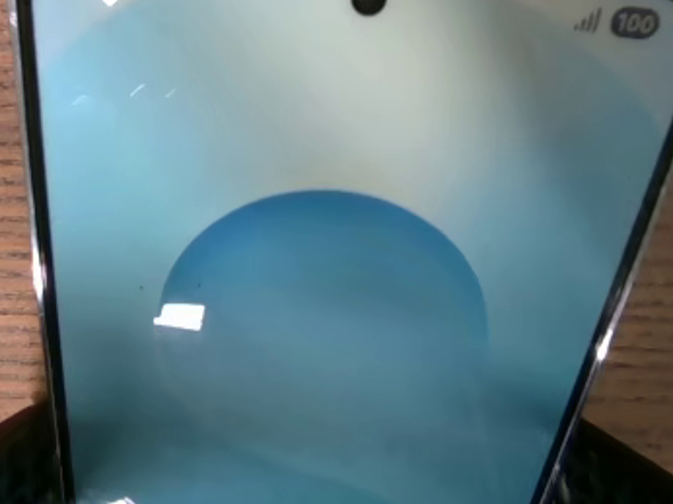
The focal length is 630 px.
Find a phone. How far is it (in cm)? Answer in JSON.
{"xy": [358, 119], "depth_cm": 6.4}
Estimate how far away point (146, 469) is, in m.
0.085
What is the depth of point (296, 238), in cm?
7.0
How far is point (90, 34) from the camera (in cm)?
6.1
